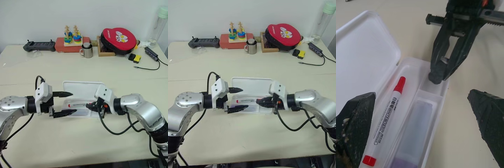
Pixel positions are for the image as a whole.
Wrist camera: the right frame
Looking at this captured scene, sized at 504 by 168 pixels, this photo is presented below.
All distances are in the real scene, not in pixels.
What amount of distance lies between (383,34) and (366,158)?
0.566ft

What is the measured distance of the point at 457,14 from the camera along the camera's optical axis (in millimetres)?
158

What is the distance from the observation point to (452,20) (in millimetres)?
167

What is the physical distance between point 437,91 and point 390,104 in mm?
74

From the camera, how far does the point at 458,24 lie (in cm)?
16.7

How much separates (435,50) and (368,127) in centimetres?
11.7

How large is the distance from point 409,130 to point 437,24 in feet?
0.480

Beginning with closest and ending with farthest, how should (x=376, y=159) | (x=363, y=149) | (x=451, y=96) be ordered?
1. (x=363, y=149)
2. (x=376, y=159)
3. (x=451, y=96)

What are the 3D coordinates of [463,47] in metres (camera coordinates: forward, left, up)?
(0.155, -0.048, 0.041)

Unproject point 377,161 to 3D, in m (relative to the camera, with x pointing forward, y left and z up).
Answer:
(0.151, 0.048, -0.087)

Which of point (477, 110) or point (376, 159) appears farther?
point (376, 159)

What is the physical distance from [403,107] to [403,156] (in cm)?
6.4

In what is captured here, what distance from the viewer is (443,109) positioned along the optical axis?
0.649 ft

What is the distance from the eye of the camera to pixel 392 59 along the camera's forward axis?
0.765ft

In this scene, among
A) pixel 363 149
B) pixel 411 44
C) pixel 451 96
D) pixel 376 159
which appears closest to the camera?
pixel 363 149

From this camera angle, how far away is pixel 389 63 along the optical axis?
0.227 metres

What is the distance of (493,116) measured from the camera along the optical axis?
77mm

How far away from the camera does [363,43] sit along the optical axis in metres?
0.182

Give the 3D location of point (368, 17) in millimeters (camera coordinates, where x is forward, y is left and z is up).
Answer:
(185, 72, 92)

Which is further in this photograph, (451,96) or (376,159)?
(451,96)

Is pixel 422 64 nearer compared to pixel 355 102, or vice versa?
pixel 355 102

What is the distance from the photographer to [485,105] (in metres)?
0.084
